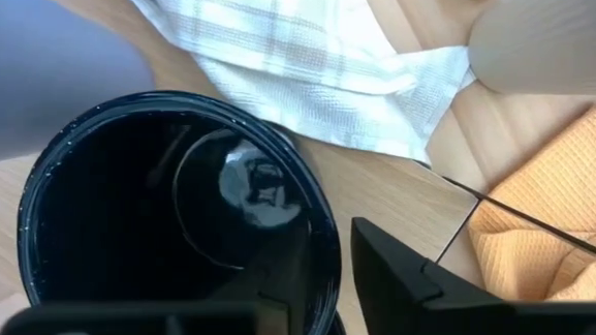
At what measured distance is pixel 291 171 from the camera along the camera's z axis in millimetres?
93

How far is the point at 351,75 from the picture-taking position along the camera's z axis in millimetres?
171

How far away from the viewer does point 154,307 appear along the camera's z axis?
0.116 ft

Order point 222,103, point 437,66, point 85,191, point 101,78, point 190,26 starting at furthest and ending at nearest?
1. point 437,66
2. point 190,26
3. point 101,78
4. point 85,191
5. point 222,103

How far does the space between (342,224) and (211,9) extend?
12.8 centimetres

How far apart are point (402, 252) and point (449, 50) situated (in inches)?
6.75

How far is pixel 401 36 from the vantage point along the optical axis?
0.690 feet

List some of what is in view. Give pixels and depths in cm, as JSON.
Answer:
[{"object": "beige cup", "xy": [553, 31], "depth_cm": 13.0}]

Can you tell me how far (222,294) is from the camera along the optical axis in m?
0.06

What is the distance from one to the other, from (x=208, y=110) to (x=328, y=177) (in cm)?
10.1

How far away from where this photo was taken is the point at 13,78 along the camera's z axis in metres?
0.10

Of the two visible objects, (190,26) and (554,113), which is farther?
(554,113)

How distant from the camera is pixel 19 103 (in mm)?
103

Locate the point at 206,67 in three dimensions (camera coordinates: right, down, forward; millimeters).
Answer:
(-46, -50, 170)

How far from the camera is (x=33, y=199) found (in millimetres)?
102

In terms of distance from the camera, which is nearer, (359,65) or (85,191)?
(85,191)

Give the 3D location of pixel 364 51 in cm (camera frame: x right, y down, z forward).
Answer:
(3.6, -6.3, 18.1)

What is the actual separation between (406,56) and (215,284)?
0.558 feet
